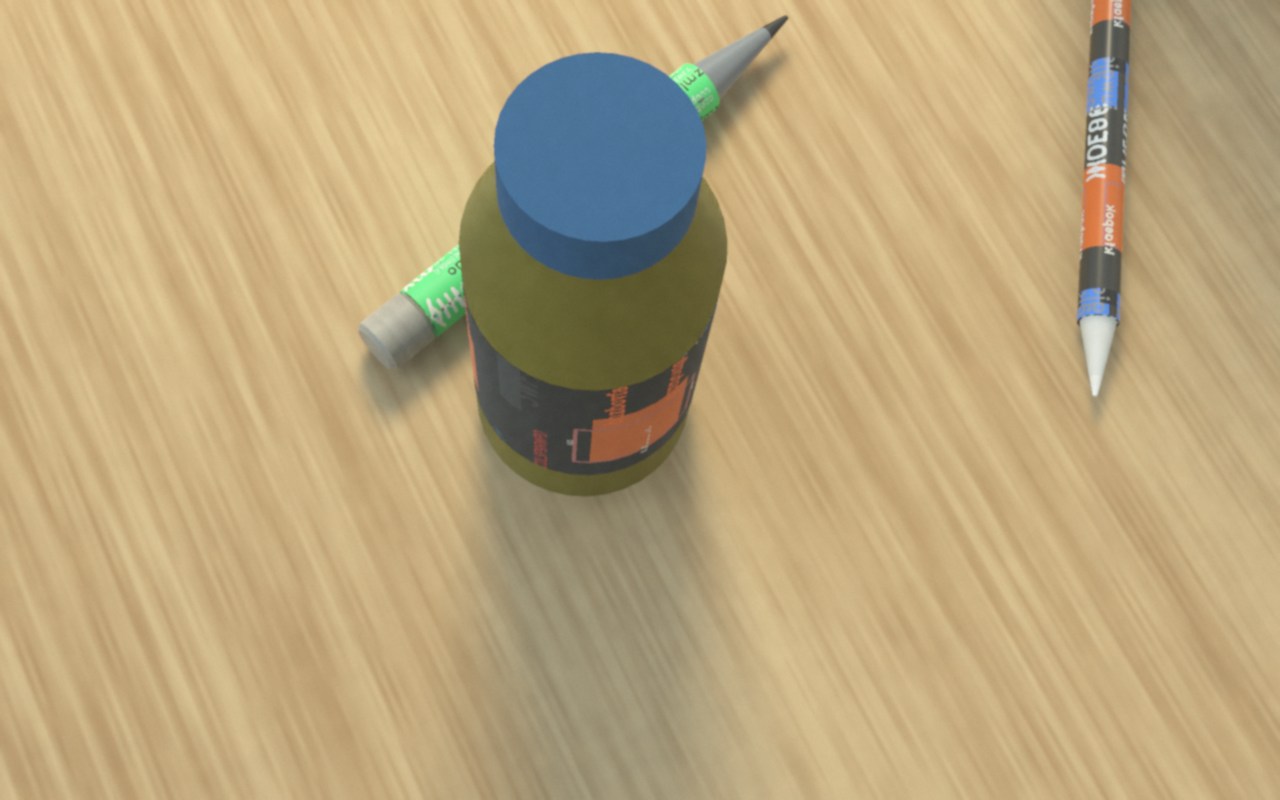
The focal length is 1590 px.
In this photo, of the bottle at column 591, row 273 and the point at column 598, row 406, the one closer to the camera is the bottle at column 591, row 273.
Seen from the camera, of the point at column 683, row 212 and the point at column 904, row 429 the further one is the point at column 904, row 429.
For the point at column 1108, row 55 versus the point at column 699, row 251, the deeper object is the point at column 1108, row 55.
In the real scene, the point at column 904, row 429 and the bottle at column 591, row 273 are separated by 115 mm, point to point.
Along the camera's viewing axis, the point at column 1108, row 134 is 339 mm out.
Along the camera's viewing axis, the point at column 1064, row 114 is 350 mm out.
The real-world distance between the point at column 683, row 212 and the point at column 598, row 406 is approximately 51 mm.
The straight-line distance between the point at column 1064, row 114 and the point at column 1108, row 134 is 14 mm.
